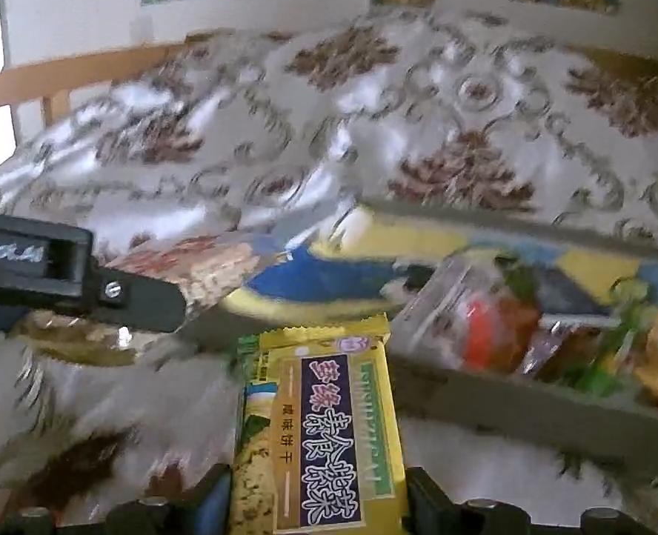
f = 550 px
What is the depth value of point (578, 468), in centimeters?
23.8cm

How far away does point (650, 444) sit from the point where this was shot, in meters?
0.220m

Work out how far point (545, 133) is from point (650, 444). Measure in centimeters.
48.9cm

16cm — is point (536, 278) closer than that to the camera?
no

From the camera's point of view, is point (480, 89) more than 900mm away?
no

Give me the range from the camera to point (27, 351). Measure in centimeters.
28.6cm

